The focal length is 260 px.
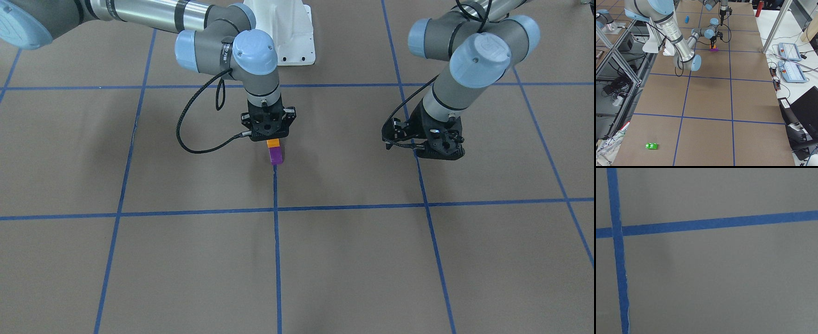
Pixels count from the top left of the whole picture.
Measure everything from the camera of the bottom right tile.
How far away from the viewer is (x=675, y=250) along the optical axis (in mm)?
272

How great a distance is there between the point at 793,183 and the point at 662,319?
197 millimetres

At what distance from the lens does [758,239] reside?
276mm

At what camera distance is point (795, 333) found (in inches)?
11.14

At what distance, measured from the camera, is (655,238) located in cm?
27.0

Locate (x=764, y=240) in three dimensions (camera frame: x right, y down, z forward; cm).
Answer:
(6.0, -1.1, 27.7)

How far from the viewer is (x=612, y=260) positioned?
0.880ft

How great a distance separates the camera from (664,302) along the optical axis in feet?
0.897

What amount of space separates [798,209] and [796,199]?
1.0 cm

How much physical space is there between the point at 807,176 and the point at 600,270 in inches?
9.22

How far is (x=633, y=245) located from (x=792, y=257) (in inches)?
6.55

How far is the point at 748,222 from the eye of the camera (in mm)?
274

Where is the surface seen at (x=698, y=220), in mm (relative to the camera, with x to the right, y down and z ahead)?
(-8, -32, 271)

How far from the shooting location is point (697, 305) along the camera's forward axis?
276 millimetres
